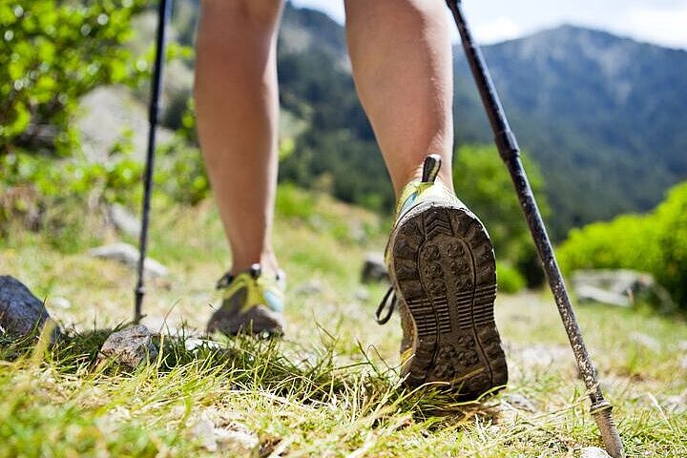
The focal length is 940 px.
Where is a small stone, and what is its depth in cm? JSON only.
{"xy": [129, 259], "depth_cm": 307.3}
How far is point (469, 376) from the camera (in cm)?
196.2
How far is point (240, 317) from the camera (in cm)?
218.0
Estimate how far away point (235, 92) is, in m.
2.17
